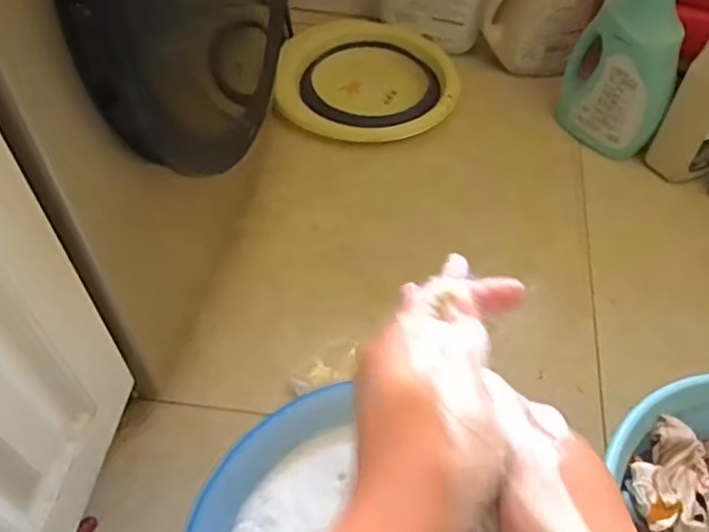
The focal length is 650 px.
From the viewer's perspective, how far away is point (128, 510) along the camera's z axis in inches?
27.41

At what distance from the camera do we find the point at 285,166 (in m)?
1.031

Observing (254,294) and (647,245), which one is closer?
(254,294)

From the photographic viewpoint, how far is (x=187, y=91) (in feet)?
2.563

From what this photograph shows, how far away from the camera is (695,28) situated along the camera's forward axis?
39.50 inches

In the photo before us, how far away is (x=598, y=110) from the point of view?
102.4 centimetres

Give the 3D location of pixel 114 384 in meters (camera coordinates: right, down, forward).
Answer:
(-0.225, 0.112, 0.627)

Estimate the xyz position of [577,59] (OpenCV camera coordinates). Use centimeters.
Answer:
(36.1, -33.3, 104.6)

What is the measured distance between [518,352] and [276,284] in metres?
0.336

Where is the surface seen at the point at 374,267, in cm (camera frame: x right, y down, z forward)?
(2.8, 0.2, 90.4)

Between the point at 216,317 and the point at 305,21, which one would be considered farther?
the point at 305,21

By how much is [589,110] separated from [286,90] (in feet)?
1.638

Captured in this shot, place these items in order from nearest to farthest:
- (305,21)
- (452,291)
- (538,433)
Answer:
1. (538,433)
2. (452,291)
3. (305,21)

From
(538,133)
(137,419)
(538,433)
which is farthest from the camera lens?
(538,133)

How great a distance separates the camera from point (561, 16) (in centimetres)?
110.1

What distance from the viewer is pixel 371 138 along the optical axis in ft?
3.457

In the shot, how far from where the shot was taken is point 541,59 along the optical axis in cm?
114.6

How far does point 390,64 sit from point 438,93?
0.108 m

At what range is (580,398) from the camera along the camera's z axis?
78.6cm

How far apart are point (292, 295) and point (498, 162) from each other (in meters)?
0.390

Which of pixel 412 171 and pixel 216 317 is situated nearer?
pixel 216 317

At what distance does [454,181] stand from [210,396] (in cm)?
47.3

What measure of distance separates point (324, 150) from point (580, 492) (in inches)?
34.58
